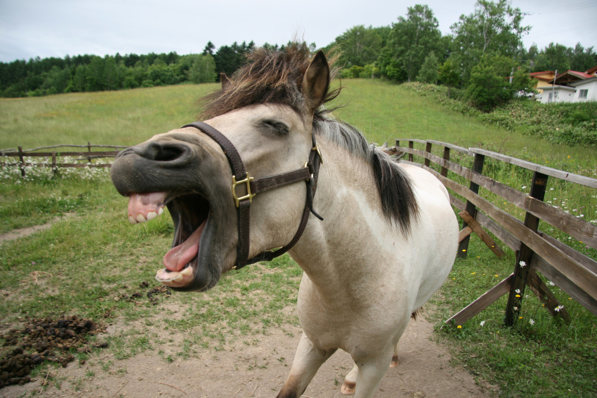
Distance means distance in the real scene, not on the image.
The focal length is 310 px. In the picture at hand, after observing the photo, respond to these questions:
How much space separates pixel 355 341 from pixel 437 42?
51.3m

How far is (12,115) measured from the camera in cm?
2577

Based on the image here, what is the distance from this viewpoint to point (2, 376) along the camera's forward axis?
2838mm

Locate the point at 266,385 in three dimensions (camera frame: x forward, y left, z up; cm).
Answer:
(291, 30, -175)

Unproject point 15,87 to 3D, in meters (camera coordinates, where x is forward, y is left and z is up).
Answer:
(58.59, 53.54, 21.20)

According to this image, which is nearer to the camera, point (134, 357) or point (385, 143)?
point (385, 143)

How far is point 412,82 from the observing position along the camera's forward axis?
39344mm

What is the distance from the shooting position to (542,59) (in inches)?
2591

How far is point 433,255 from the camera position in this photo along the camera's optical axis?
2322mm

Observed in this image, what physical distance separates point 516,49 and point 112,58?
6502cm

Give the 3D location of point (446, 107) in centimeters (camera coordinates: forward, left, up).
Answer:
(2947, -1413, 867)

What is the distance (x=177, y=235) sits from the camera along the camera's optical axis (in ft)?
3.83

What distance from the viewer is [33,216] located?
285 inches

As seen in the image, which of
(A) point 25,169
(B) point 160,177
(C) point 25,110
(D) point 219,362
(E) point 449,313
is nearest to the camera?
(B) point 160,177

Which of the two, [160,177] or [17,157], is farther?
[17,157]

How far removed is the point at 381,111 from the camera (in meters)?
26.9

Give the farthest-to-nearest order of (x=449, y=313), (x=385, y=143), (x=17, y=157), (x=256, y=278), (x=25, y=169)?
(x=17, y=157)
(x=25, y=169)
(x=256, y=278)
(x=449, y=313)
(x=385, y=143)

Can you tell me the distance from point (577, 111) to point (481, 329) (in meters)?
22.4

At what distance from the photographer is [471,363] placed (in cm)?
300

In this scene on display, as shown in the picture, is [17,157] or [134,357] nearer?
[134,357]

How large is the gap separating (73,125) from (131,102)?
1148 centimetres

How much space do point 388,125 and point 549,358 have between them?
2065 centimetres

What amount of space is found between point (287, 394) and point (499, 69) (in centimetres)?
3586
